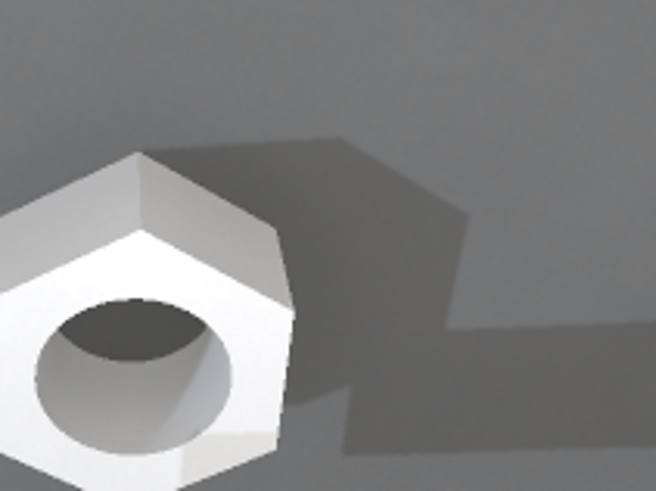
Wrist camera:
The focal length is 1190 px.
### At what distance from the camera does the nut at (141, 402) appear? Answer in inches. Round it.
About 5 in

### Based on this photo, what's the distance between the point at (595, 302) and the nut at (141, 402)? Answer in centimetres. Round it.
About 6 cm

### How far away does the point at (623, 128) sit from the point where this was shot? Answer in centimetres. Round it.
About 14 cm

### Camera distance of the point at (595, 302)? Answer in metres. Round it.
About 0.15 m

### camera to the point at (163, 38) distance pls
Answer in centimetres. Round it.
About 12 cm

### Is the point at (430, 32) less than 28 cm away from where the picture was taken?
Yes

